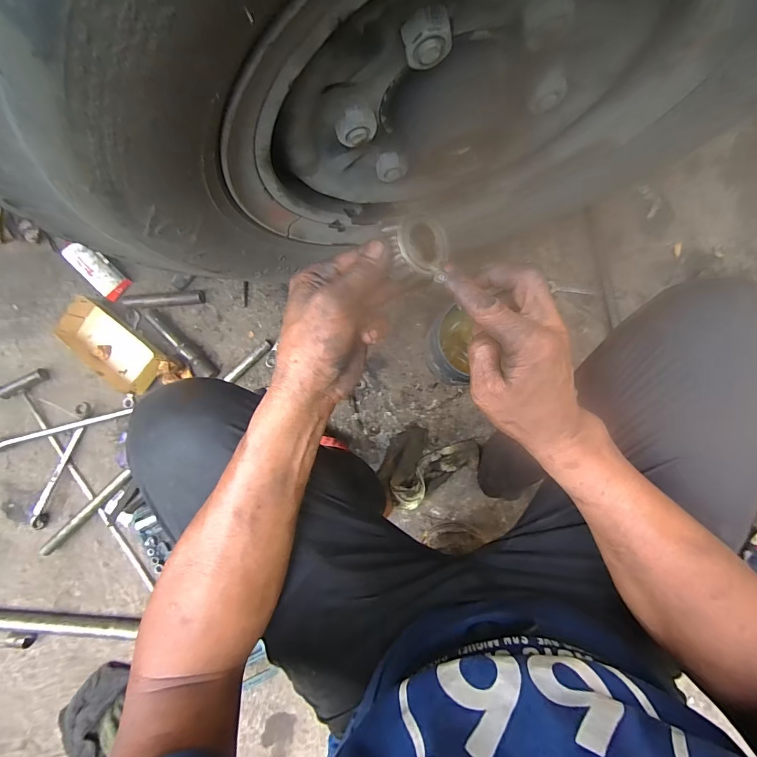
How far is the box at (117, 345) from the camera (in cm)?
76.6
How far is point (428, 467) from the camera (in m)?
0.71
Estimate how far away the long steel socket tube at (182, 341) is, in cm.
76.9
